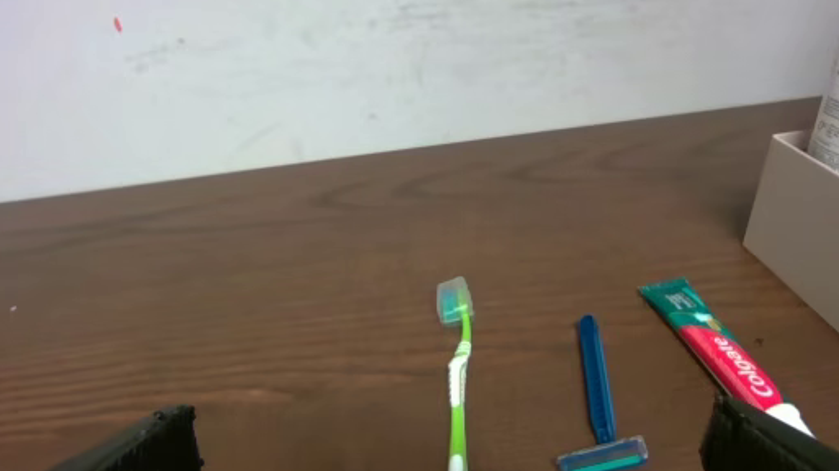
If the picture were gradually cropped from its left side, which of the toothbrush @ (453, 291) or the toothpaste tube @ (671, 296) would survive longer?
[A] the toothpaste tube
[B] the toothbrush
A
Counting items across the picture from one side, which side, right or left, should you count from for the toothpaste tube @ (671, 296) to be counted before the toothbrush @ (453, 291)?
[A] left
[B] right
B
